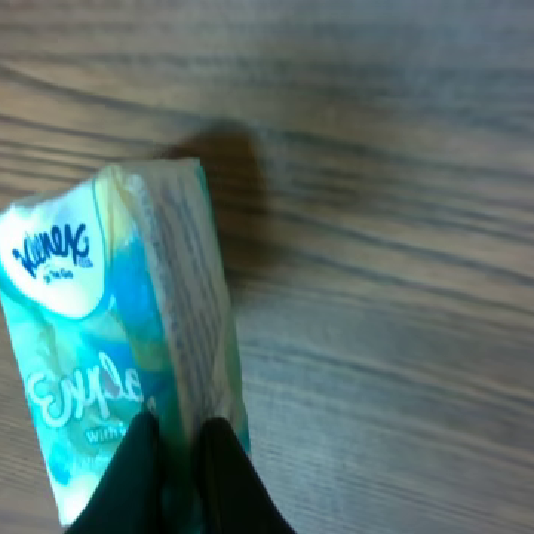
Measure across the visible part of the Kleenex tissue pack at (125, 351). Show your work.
Actual size ≈ 4.6 cm
Opposite edges: (24, 382), (232, 319)
Apparent size = sqrt((232 - 24)^2 + (382 - 319)^2) = 217 px
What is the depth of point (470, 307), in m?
0.128
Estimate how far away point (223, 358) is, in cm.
10.3
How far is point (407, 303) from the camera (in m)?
0.132
